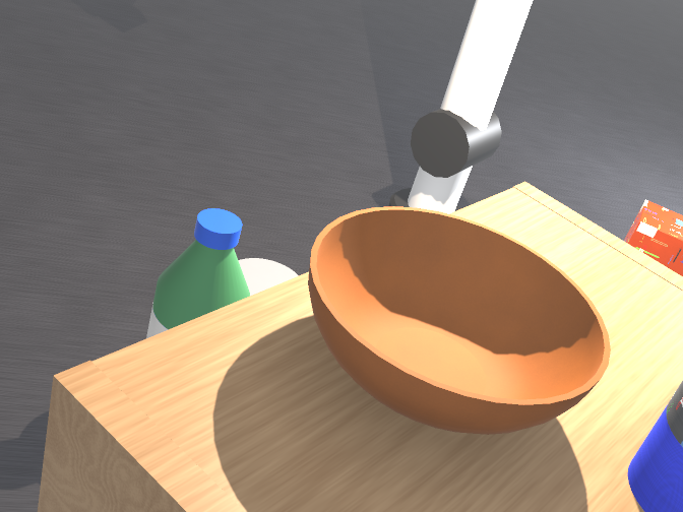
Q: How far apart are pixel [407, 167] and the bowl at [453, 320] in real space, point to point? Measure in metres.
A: 0.723m.
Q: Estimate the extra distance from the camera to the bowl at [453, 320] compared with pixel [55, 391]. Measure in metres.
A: 0.098m.
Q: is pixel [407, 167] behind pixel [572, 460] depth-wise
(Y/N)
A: Y.
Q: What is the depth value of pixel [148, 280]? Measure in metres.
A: 0.817m.
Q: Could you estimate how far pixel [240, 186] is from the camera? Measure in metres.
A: 1.007m.
